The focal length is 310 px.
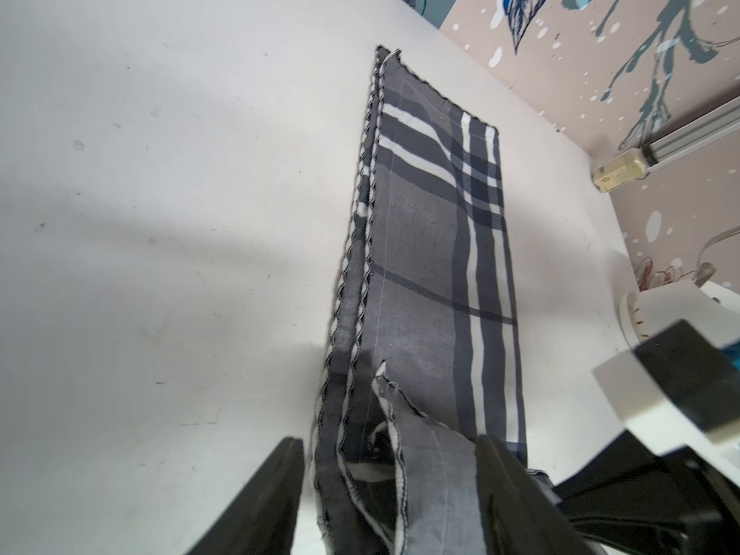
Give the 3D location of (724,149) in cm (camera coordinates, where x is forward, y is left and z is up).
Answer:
(55.7, -70.0, 23.6)

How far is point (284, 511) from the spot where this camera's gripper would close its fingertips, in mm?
33

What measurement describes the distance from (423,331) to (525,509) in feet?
0.655

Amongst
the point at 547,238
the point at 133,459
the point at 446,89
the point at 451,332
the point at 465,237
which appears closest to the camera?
the point at 133,459

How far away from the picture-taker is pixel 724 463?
4.12 inches

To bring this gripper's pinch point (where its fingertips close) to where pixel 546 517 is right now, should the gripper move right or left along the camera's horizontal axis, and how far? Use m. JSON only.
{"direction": "right", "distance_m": 0.029}

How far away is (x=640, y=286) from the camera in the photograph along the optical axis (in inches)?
25.01

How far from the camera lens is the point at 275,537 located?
0.259ft

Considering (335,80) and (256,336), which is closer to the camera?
(256,336)

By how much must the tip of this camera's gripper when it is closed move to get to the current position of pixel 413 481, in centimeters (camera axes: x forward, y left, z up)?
(5.5, -1.4, -4.3)

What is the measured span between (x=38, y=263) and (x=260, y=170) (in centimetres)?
12.5

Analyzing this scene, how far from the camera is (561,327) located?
390mm

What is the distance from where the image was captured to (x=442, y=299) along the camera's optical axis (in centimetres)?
28.7

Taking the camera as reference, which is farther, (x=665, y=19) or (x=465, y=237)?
(x=665, y=19)

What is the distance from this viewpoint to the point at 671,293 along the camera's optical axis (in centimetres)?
44.5

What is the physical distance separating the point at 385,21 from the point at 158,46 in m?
0.275

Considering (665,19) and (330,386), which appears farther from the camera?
(665,19)

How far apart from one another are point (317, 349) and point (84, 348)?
11.5 cm

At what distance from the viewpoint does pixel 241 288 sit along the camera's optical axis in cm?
20.1

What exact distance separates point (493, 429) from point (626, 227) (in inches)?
27.01

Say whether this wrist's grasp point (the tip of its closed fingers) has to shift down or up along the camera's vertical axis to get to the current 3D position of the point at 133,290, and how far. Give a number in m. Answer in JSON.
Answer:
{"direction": "up", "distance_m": 0.042}

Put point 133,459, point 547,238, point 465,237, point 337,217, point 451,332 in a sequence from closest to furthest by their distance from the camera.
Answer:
1. point 133,459
2. point 337,217
3. point 451,332
4. point 465,237
5. point 547,238

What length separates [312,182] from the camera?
0.252 metres

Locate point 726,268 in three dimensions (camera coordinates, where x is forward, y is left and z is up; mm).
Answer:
(534, -671, 16)

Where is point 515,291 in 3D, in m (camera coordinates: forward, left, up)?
(0.359, -0.174, -0.016)

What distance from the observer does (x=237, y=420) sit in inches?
7.07

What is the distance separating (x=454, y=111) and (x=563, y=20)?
258 millimetres
